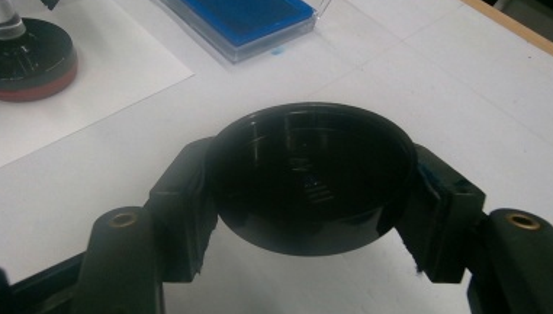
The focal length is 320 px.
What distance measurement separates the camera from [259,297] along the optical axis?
0.135 m

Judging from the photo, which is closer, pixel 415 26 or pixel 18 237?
pixel 18 237

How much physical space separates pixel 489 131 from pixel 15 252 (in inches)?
11.46

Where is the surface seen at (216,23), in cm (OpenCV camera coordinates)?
(-4.0, -9.1, 21.3)

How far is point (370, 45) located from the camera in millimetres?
266

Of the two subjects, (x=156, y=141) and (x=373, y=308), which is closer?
(x=373, y=308)

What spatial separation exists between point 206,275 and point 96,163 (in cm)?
7.7

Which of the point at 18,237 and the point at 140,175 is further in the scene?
the point at 140,175

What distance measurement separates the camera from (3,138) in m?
0.150

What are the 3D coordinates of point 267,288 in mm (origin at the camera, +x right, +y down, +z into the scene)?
(-4, 57, 137)

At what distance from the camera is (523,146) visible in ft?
0.762

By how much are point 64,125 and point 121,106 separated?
0.095 ft

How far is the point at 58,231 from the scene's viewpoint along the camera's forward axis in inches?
5.19

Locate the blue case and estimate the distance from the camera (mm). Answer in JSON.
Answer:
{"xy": [234, 3], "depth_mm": 232}

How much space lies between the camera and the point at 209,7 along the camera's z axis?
0.728 ft

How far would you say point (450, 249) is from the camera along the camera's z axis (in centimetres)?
7.3

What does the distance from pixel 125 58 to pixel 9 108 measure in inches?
2.63

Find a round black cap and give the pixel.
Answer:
(311, 175)

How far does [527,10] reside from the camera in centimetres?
131.7
